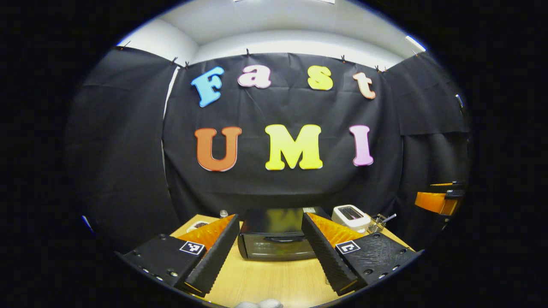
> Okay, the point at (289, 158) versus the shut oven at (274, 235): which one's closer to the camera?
The shut oven at (274, 235)
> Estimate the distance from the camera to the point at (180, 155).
Around 0.778 meters
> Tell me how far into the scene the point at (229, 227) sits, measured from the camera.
Around 0.108 meters
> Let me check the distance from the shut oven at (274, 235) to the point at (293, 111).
Around 0.768 meters
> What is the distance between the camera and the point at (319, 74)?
Around 0.796 meters
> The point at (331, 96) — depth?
Around 0.797 meters
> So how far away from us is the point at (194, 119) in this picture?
Around 0.791 meters
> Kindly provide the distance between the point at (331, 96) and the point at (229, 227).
Around 0.995 meters
